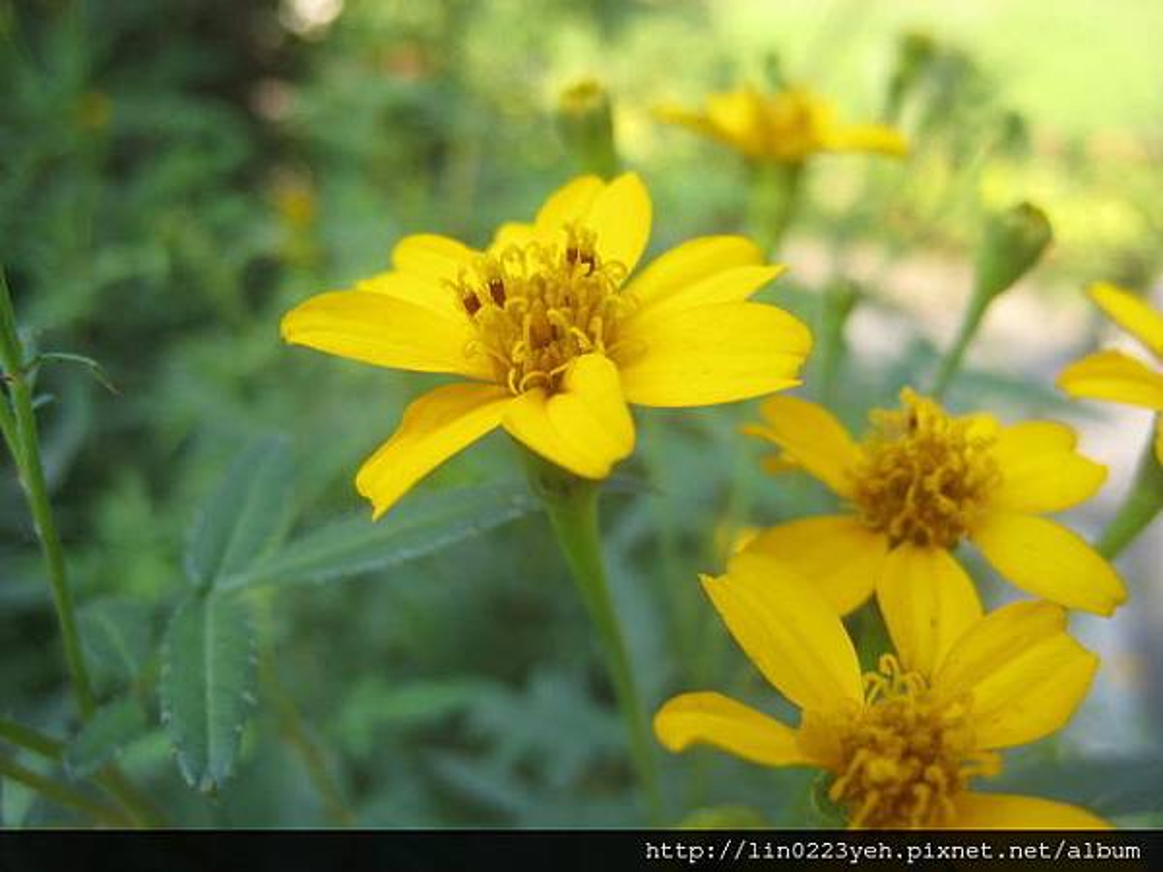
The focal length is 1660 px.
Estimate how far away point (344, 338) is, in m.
0.106
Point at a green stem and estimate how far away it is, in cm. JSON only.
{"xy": [597, 601], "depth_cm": 11.7}
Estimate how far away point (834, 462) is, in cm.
12.0
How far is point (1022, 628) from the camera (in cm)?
10.4
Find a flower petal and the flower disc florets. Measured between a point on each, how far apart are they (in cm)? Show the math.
Flower petal: pixel (384, 332), depth ≈ 10.8 cm
Flower disc florets: pixel (543, 307), depth ≈ 11.3 cm
Offset across the image ≈ 1.0 cm
Depth offset = 11.3 - 10.8 = 0.5 cm
Straight-line distance = √(offset across the image² + depth offset²) = √(1.0² + 0.5²) = 1.1 cm
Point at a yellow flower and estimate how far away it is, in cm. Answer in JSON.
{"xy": [555, 334], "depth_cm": 11.4}
